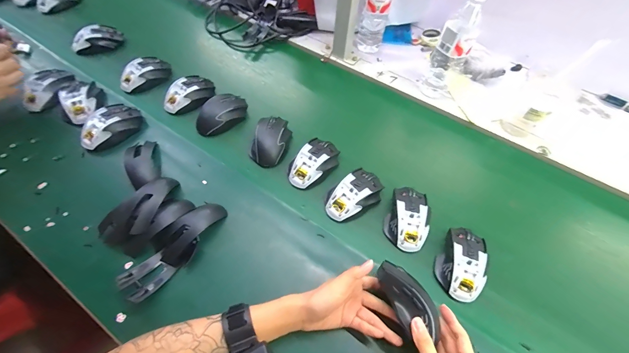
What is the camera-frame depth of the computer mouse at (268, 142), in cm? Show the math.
Edge pixels: (279, 117), (262, 167)
Real size across the view ≈ 10.7 cm
Size in the image = sqrt((279 - 262)^2 + (167 - 117)^2) = 53 px
Focal length ≈ 300 px
Depth = focal length * real size / size in the image = 300 * 10.7 / 53 = 60.6 cm
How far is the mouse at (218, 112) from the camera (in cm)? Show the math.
Edge pixels: (197, 131), (244, 99)
Real size across the view ≈ 12.4 cm
Size in the image = sqrt((244 - 197)^2 + (131 - 99)^2) = 57 px
Depth = focal length * real size / size in the image = 300 * 12.4 / 57 = 65.3 cm
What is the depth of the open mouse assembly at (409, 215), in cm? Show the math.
Edge pixels: (406, 186), (406, 252)
Real size across the view ≈ 11.4 cm
Size in the image = 252 - 186 = 66 px
Depth = focal length * real size / size in the image = 300 * 11.4 / 66 = 51.8 cm
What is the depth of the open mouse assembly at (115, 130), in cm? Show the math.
Edge pixels: (80, 144), (141, 113)
Real size across the view ≈ 13.7 cm
Size in the image = sqrt((141 - 80)^2 + (144 - 113)^2) = 68 px
Depth = focal length * real size / size in the image = 300 * 13.7 / 68 = 60.4 cm
